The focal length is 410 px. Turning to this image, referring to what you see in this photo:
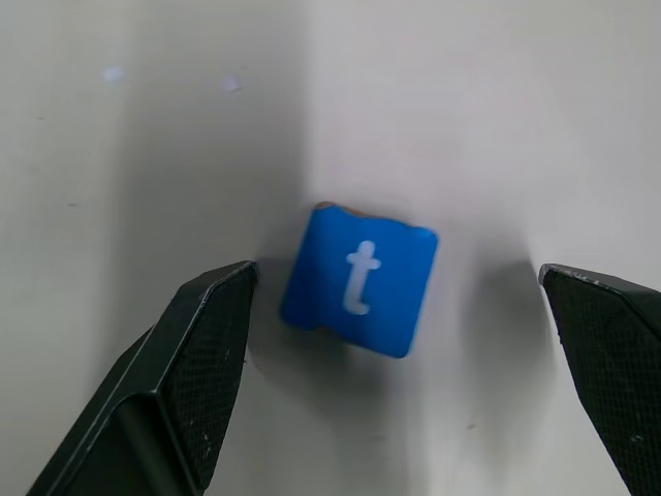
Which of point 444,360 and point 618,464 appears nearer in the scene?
point 618,464

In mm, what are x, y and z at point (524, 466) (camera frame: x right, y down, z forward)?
(50, 56, 103)

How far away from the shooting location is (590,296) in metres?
0.08

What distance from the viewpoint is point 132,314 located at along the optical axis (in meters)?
0.11

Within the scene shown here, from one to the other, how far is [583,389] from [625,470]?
0.056 feet

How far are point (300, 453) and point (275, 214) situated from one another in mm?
62

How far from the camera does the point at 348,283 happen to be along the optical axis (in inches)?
3.91

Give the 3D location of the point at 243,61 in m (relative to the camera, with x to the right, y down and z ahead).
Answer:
(-0.026, -0.058, 0.126)

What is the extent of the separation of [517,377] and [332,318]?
53 mm

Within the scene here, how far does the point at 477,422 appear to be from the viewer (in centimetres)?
10.5

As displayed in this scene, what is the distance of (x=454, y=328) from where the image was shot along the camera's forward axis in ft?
0.36

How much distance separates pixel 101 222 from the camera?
11.1cm

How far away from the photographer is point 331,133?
0.12 meters

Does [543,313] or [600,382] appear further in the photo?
[543,313]

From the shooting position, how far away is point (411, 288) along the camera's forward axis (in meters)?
0.10

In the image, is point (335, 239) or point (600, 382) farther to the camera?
point (335, 239)

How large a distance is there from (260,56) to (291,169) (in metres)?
0.04

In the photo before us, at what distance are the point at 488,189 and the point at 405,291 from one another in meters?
0.04

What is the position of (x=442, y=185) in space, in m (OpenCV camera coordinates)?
(0.033, -0.018, 0.117)

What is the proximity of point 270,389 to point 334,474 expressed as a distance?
26 mm

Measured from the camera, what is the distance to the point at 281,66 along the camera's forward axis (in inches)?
4.97
